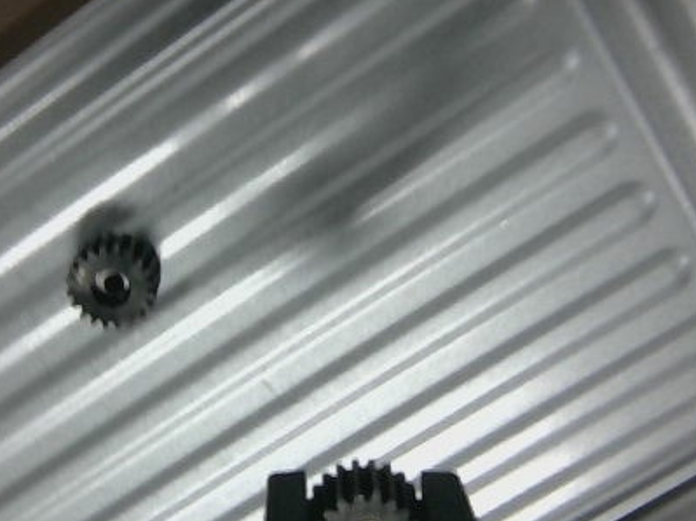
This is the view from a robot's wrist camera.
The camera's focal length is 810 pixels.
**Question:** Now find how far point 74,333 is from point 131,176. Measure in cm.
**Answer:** around 5.1 cm

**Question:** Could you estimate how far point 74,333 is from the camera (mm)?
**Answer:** around 236 mm

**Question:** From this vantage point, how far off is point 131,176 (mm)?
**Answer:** around 224 mm

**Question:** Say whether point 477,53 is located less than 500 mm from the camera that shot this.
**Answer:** yep

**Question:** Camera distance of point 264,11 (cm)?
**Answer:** around 21.3 cm

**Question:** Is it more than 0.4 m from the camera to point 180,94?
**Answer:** nope

